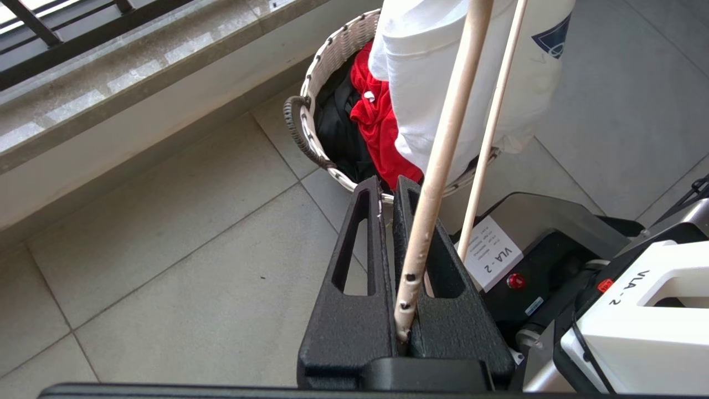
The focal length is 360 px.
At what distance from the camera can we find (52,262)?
2.729 ft

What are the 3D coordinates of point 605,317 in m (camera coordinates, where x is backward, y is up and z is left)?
(-0.395, -0.125, -0.279)

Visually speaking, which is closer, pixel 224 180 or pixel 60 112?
pixel 60 112

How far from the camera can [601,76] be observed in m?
1.06

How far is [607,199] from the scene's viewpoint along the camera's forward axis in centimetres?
96.1

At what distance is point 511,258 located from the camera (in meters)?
0.65

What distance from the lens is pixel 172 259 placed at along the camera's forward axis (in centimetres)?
85.5

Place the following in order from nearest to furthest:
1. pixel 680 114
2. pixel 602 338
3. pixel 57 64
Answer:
pixel 602 338
pixel 57 64
pixel 680 114

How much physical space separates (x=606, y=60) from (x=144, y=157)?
1.33m

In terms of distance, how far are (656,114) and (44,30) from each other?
4.772 ft

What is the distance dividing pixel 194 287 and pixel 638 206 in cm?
116.4

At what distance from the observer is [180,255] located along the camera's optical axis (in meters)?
0.86

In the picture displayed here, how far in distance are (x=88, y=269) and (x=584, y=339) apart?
0.98 m

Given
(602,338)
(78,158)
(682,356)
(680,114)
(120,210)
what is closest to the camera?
(682,356)

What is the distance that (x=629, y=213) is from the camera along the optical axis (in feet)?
3.12

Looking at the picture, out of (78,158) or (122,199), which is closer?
(78,158)

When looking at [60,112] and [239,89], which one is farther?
[239,89]

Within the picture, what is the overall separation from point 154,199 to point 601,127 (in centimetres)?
122.9

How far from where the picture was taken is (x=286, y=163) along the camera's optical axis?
0.94 m

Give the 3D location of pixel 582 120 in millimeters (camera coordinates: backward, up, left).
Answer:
(-1020, 242, -654)

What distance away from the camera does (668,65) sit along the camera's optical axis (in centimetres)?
108.0

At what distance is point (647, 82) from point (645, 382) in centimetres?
107.0

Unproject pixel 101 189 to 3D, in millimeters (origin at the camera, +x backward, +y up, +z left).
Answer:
(-859, 38, 610)
